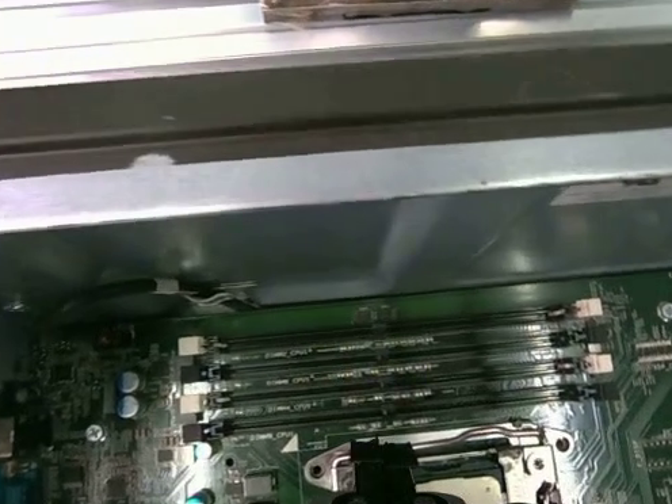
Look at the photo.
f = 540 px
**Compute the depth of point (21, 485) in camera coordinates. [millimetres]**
197 millimetres.

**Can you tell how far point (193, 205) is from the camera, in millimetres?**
68 millimetres.

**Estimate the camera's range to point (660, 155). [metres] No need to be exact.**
0.07 metres.

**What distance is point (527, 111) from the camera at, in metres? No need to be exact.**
0.07 metres.

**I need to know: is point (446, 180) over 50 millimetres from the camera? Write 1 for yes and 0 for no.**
1

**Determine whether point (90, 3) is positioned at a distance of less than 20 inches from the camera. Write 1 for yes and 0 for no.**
1

